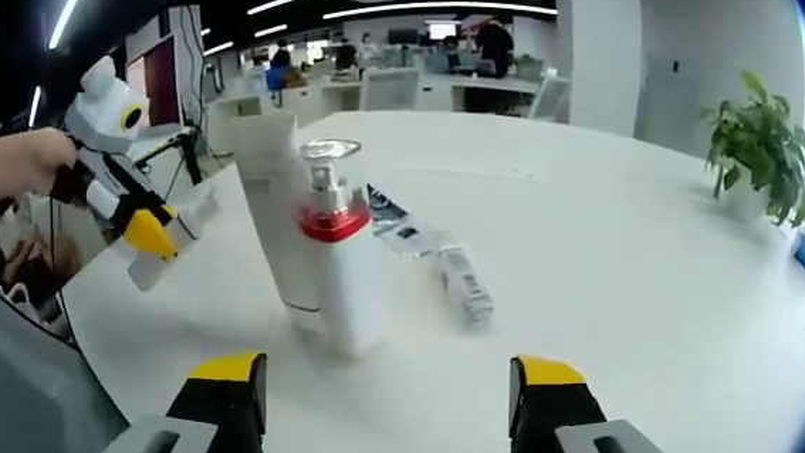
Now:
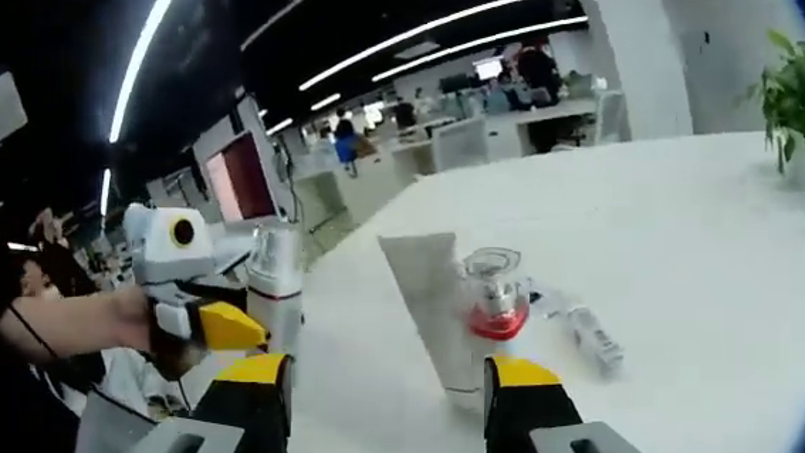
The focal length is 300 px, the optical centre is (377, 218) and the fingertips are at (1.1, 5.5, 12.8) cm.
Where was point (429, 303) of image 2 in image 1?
[267, 197]
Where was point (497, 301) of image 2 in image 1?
[328, 195]
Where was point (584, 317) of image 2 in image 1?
[455, 259]
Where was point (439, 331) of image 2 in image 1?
[277, 233]
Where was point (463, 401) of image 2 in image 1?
[305, 321]
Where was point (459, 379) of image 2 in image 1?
[300, 295]
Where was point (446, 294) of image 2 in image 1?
[284, 187]
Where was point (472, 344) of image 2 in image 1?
[304, 248]
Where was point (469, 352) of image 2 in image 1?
[304, 259]
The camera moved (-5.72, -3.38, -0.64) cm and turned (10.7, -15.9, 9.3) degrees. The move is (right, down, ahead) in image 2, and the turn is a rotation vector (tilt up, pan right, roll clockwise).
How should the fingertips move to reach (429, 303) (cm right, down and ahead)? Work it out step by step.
Match in image 1: (267, 197)
Lens distortion: too large to triangulate
Depth by eye ≈ 21.2 cm
Right of the camera ≈ 3.8 cm
Down from the camera ≈ 6.2 cm
From the fingertips = (right, down, depth) − fingertips = (3.8, 6.2, 21.2) − (1.1, 5.5, 12.8) = (2.7, 0.7, 8.4) cm
Between the fingers? no
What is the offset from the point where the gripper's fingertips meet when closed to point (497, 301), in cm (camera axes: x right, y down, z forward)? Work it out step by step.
Match in image 1: (328, 195)
Lens distortion: too large to triangulate
Depth by eye ≈ 17.6 cm
Right of the camera ≈ 7.7 cm
Down from the camera ≈ 5.4 cm
From the fingertips = (right, down, depth) − fingertips = (7.7, 5.4, 17.6) − (1.1, 5.5, 12.8) = (6.6, -0.1, 4.8) cm
Between the fingers? no
